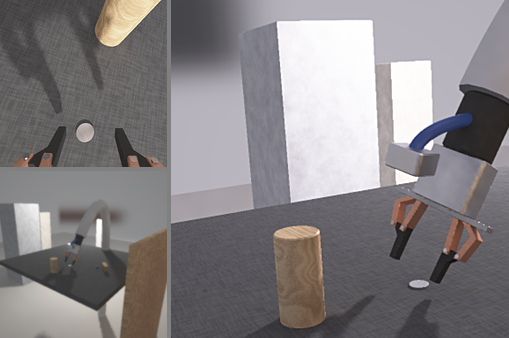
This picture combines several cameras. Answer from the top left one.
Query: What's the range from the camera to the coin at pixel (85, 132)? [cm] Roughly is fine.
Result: Depth: 13 cm.
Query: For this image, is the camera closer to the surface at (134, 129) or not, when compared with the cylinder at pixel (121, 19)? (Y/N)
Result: N
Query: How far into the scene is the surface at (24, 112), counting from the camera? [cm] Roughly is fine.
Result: Estimated at 12 cm.
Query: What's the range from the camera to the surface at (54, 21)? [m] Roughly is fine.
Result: It's roughly 0.15 m from the lens.
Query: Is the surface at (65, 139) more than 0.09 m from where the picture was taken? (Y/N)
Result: Y
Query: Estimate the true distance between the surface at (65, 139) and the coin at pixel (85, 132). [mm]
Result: roughly 23 mm
